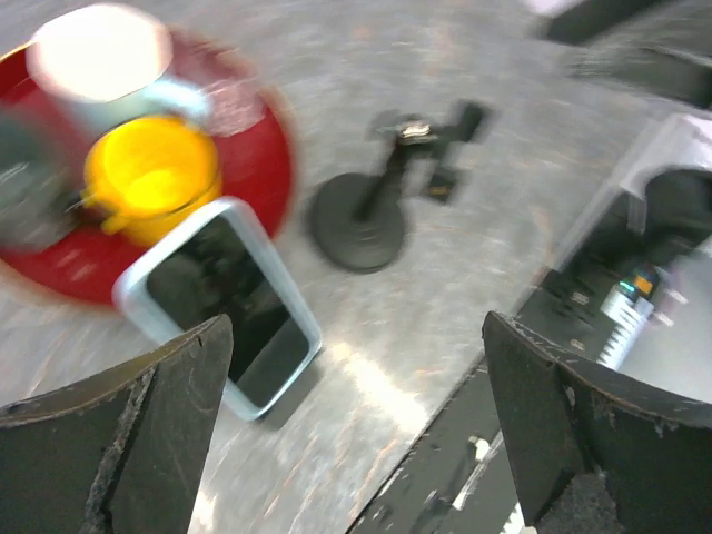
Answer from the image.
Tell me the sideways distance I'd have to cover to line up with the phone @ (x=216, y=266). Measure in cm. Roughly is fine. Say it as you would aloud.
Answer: left by eight centimetres
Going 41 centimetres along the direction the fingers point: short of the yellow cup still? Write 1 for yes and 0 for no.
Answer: 0
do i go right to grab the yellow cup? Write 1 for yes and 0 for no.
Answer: 0
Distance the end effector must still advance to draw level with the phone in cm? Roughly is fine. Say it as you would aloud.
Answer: eight centimetres
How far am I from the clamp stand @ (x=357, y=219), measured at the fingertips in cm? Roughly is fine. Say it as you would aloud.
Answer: thirty-one centimetres
